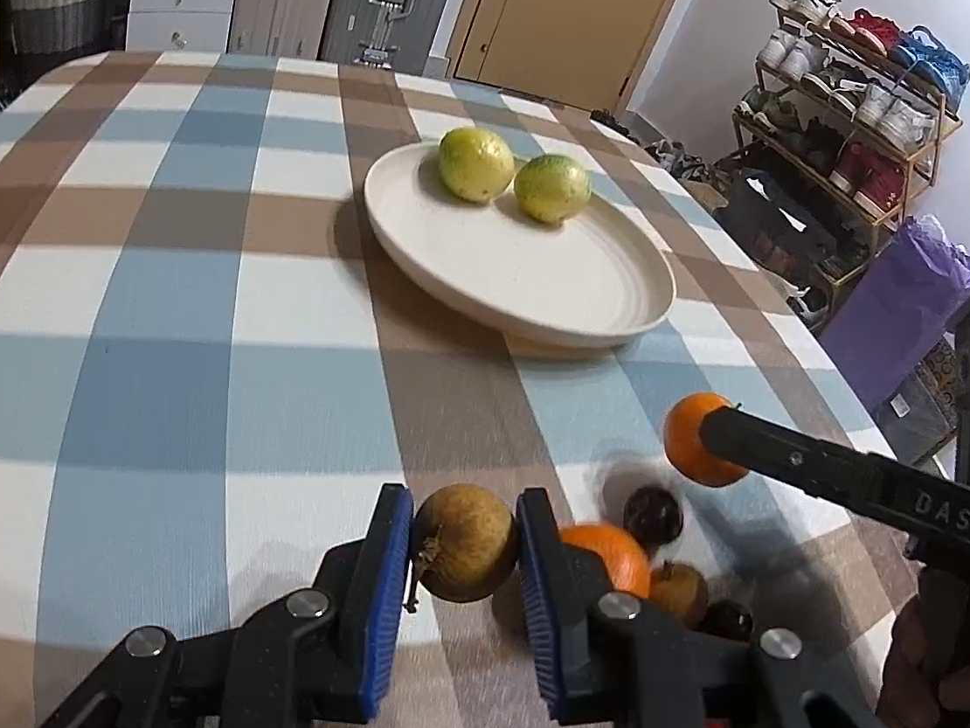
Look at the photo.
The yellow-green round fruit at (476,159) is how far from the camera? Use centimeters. 32.7 centimeters
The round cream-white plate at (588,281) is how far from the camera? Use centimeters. 33.2 centimeters
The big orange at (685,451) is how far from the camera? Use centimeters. 20.3 centimeters
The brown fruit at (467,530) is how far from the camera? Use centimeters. 11.0 centimeters
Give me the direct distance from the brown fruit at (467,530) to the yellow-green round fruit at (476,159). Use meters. 0.273 meters
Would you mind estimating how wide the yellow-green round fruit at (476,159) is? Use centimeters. 5.1 centimeters
